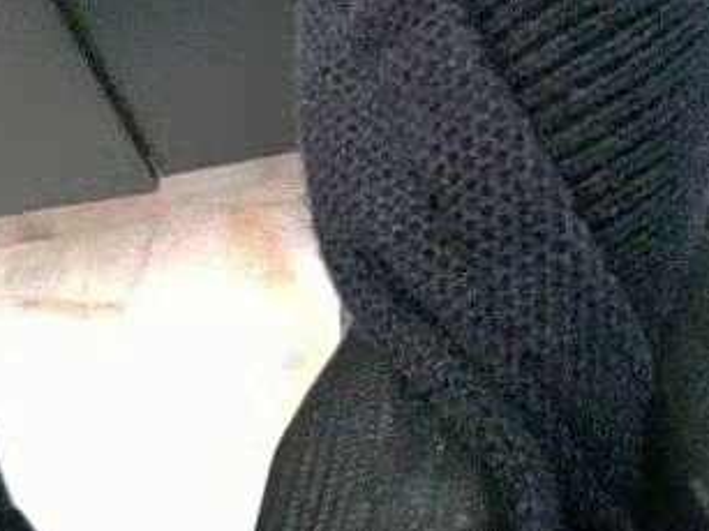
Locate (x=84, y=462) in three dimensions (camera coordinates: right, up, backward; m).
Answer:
(-0.235, -0.172, -0.884)

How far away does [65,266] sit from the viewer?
3.203ft

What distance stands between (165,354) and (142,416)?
0.060 meters

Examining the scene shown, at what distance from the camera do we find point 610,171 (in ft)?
0.192

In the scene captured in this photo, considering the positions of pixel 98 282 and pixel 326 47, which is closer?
pixel 326 47

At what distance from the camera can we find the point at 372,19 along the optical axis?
0.060 meters

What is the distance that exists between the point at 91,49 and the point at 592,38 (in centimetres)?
59.9

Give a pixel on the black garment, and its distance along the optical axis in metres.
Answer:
(516, 199), 0.057 metres

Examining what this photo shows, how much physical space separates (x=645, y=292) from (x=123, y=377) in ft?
2.906

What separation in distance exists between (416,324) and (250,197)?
2.956ft

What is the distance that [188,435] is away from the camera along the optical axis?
34.55 inches

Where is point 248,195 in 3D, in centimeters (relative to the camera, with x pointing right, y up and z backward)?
(-10.4, 7.1, -95.4)

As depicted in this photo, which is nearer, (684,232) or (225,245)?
(684,232)

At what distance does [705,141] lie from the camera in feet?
0.199

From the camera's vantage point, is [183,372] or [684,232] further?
[183,372]

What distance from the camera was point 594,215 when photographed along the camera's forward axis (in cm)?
5.9

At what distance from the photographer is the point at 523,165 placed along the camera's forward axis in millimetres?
57

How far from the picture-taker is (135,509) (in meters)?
0.859
